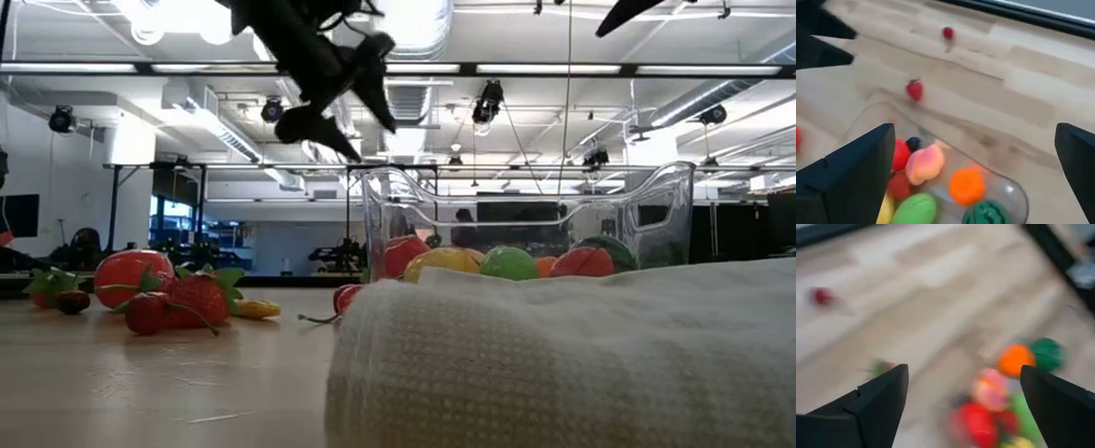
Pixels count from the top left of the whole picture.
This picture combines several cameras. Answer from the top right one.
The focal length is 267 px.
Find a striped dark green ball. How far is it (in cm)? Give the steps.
Pixel: (985, 219)
Endpoints: (963, 218), (1009, 218)
Span in the image = 1009 - 963 = 46 px
Real span ~ 5.8 cm
Depth = focal length * real span / span in the image = 267 * 5.8 / 46 = 33.7 cm
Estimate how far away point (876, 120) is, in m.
0.489
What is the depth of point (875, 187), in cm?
8.4
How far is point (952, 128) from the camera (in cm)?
44.7
